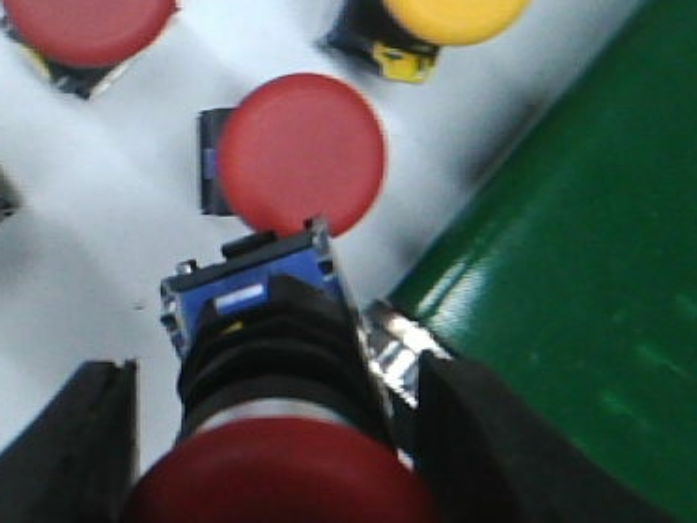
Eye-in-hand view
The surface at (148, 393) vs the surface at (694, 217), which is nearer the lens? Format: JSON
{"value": "surface at (694, 217)"}

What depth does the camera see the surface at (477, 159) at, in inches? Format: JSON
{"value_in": 11.2}

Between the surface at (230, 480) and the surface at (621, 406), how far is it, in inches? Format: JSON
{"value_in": 6.1}

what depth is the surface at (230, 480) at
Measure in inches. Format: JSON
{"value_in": 3.8}

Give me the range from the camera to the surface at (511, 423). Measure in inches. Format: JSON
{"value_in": 4.1}

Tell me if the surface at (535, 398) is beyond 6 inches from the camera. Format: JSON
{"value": true}

